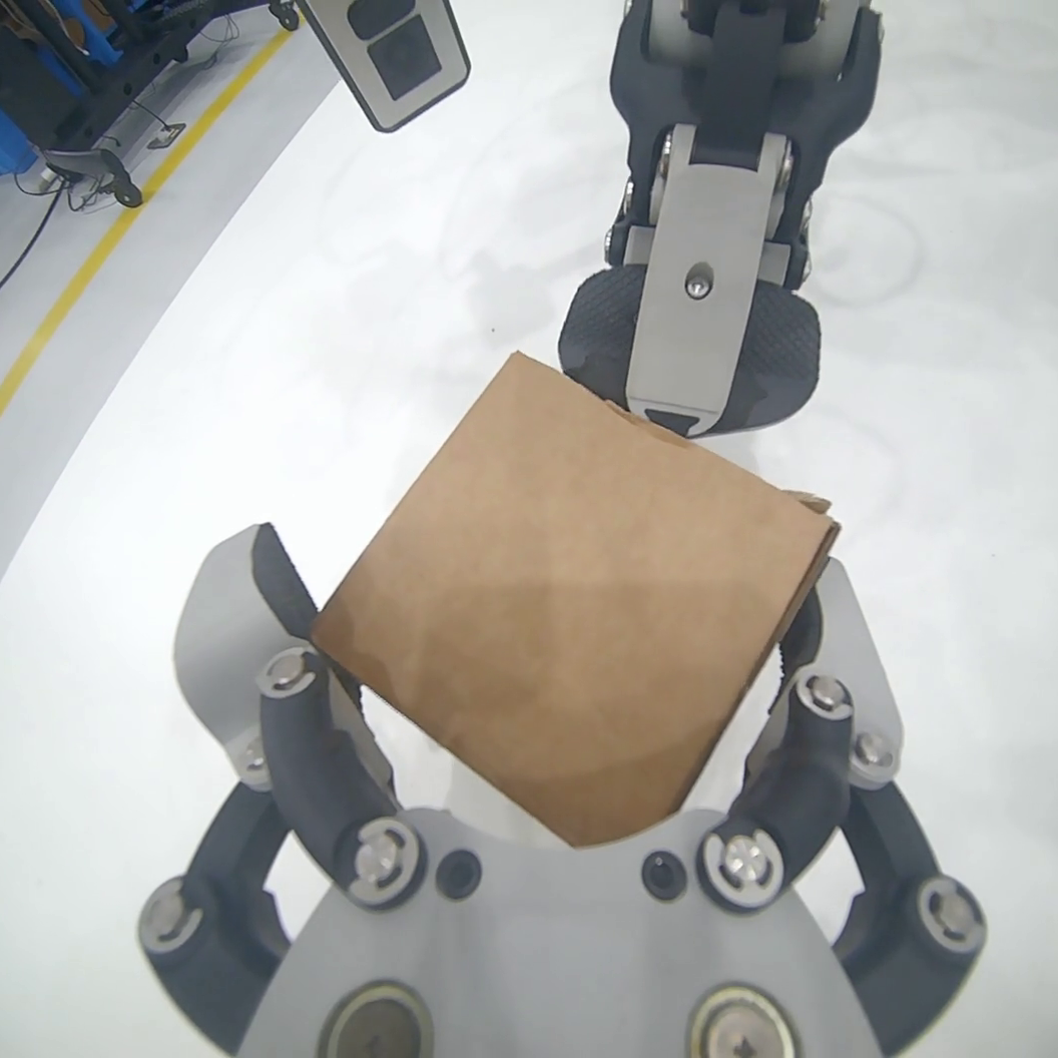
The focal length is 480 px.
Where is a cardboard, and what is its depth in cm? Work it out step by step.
Pixel: (572, 600)
Endpoints: (403, 498), (741, 699)
Span in the image = sqrt((741 - 403)^2 + (699 - 498)^2) = 393 px
Real span ≈ 7.9 cm
Depth = focal length * real span / span in the image = 480 * 7.9 / 393 = 9.6 cm
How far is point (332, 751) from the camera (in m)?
0.071
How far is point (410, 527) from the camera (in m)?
0.100
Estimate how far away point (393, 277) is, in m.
0.242
